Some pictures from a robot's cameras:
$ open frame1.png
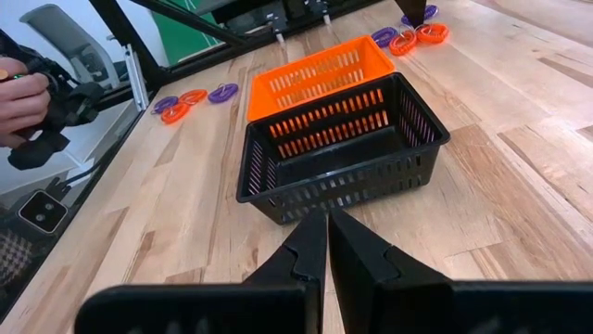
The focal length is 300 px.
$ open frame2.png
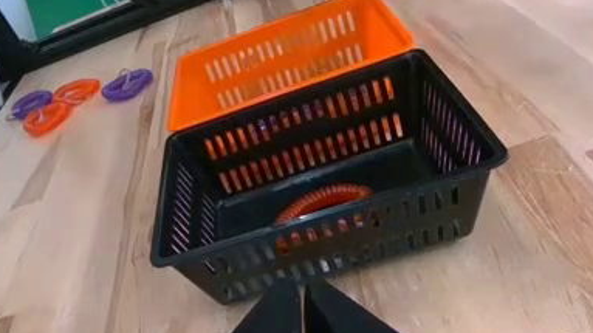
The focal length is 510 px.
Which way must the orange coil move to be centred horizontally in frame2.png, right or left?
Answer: right
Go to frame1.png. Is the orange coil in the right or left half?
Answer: right
